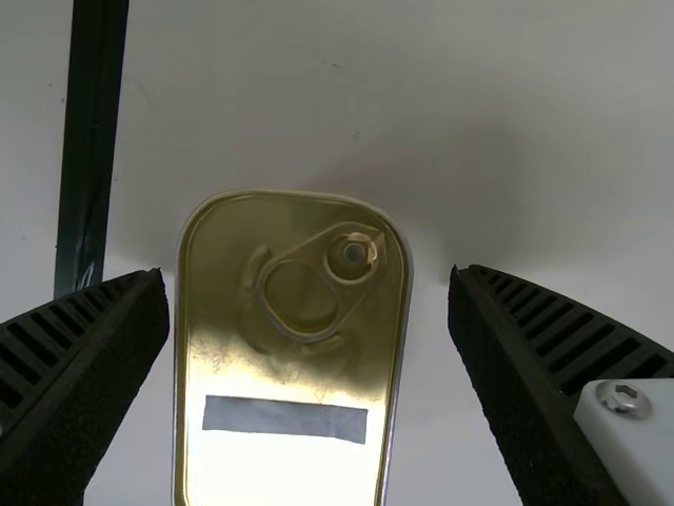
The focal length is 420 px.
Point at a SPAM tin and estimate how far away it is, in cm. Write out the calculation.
Position in the image: (295, 369)
Edges: (174, 347), (402, 351)
Apparent size = sqrt((402 - 174)^2 + (351 - 347)^2) = 228 px
Actual size ≈ 5.9 cm
Depth = focal length * actual size / apparent size = 420 * 5.9 / 228 = 10.9 cm
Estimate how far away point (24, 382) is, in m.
0.070
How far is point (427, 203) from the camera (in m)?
0.142
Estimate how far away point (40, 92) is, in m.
0.142
